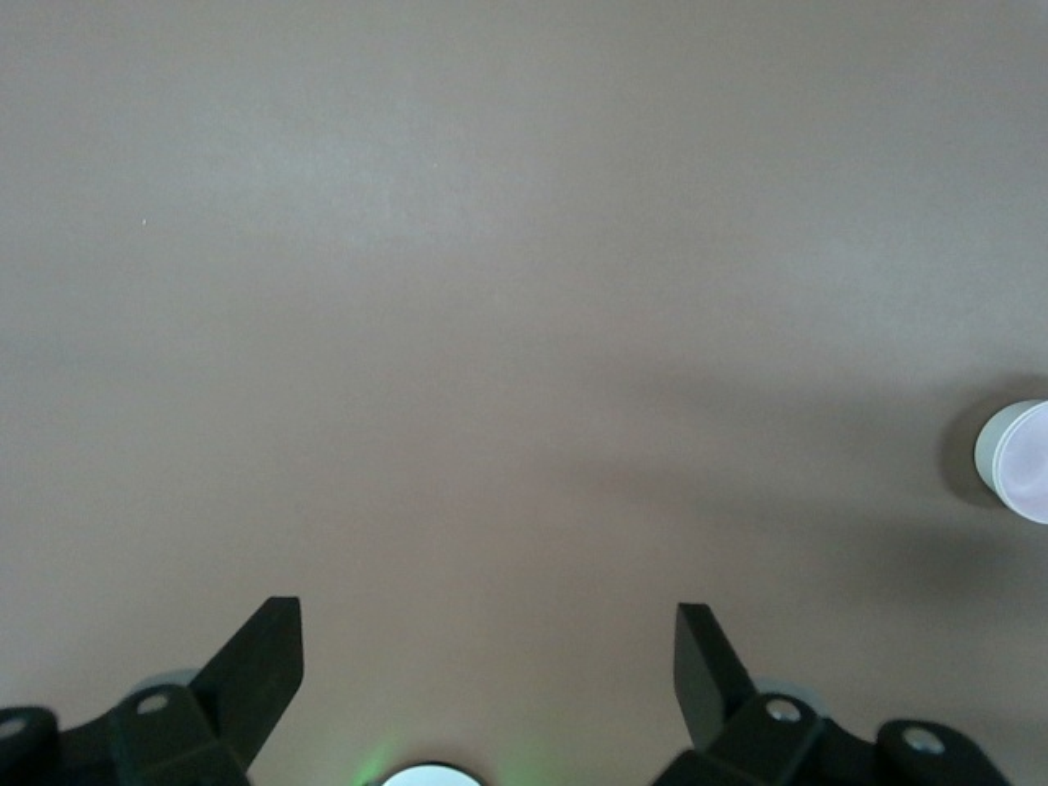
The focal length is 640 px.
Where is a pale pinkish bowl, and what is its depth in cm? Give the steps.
Position in the image: (1019, 459)
Edges: (1010, 405), (1010, 510)
Apparent span = 510 − 405 = 105 px
Real span ≈ 9.9 cm
Depth = focal length × real span ÷ apparent span = 640 × 9.9 ÷ 105 = 60.3 cm
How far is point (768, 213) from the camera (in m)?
0.59
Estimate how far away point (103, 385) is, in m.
0.64
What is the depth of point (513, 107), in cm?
57.7
